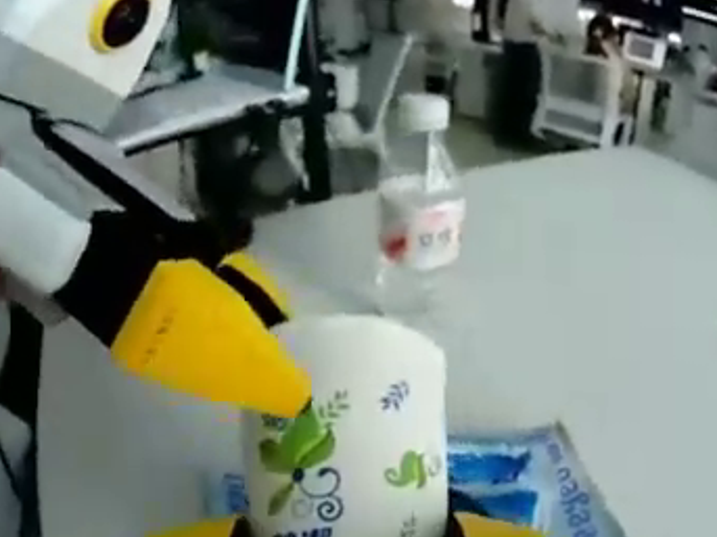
Let me check the distance from the paper cup at <345, 479> to the bottle at <421, 203>. Reply in plain English. Answer: They're about 21.4 cm apart.
What's the grasp width for the bottle at <421, 203>? Reply in plain English. Answer: Best guess: 5.8 cm.
farther from camera: the paper cup at <345, 479> or the bottle at <421, 203>? Reply in plain English. Answer: The bottle sits farther back.
